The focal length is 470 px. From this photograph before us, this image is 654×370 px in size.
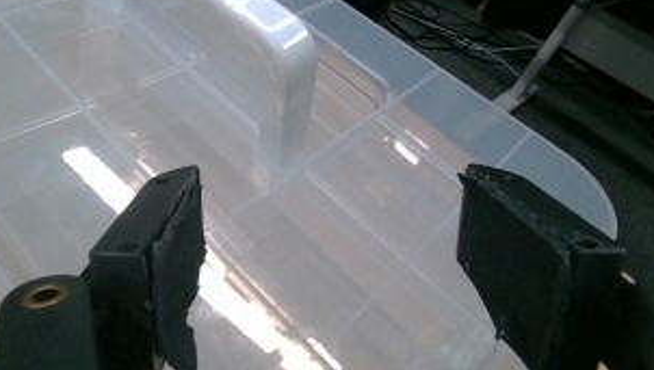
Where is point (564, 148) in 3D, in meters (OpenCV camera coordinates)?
(0.773, -0.123, 1.595)

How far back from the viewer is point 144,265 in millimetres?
67

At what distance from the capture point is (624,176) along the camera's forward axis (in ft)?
5.175

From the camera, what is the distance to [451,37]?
6.050ft

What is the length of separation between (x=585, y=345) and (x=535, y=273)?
0.012 m

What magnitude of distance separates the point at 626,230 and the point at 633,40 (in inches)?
21.51

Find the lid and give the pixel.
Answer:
(29, 89)

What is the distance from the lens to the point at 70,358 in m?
0.053

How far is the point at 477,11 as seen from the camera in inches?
79.32

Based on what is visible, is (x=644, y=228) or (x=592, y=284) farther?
(x=644, y=228)

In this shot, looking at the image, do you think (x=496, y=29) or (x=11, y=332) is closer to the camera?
(x=11, y=332)

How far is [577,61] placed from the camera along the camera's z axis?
1.843 metres

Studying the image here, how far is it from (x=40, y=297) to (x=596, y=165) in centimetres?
177.0

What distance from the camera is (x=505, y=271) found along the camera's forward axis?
8.8cm

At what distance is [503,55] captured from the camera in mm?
1842

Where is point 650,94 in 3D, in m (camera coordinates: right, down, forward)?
(0.943, -0.268, 1.431)

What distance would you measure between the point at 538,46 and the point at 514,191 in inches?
80.77
